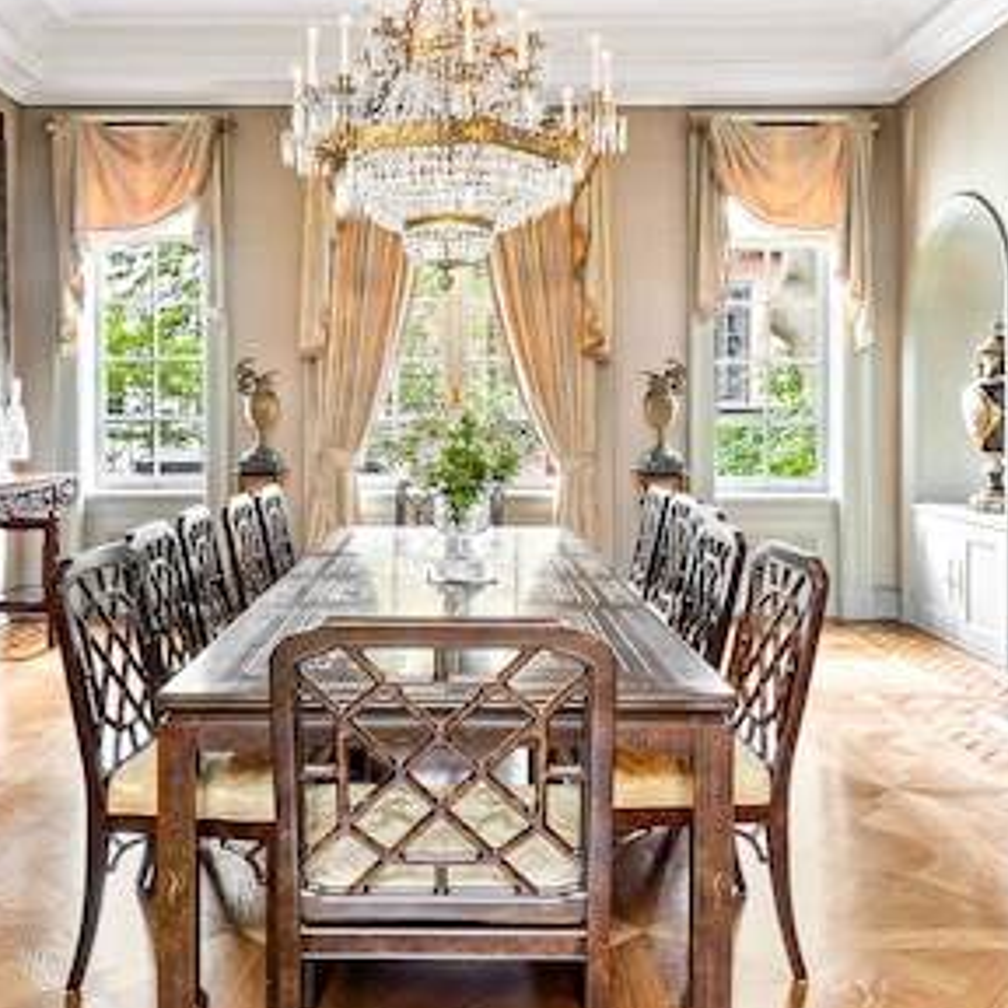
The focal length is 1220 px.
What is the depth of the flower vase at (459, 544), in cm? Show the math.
Edge pixels: (475, 502), (471, 588)
Physical span: about 26.4 cm
Span in the image = sqrt((475 - 471)^2 + (588 - 502)^2) = 86 px
Depth = focal length * physical span / span in the image = 1220 * 26.4 / 86 = 374.5 cm
